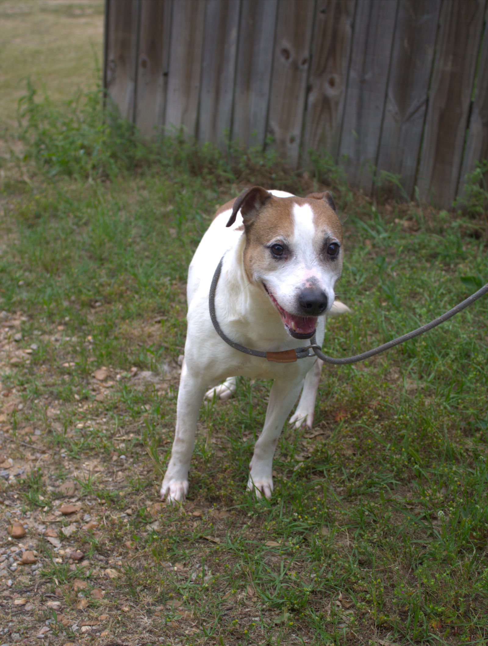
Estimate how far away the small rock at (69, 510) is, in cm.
279.5
